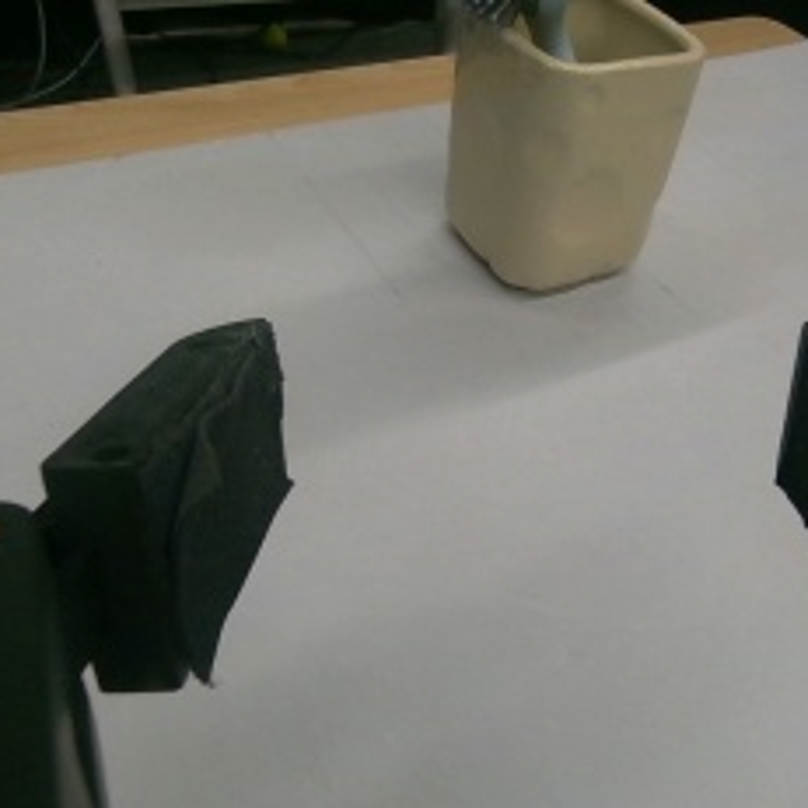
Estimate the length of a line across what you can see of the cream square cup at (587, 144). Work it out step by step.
Physical size ≈ 9.7 cm
Opposite edges: (449, 136), (672, 150)
Size in the image = √((672 - 449)² + (150 - 136)²) = 223 px
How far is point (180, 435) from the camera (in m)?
0.079
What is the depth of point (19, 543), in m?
0.069
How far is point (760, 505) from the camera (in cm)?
29.0
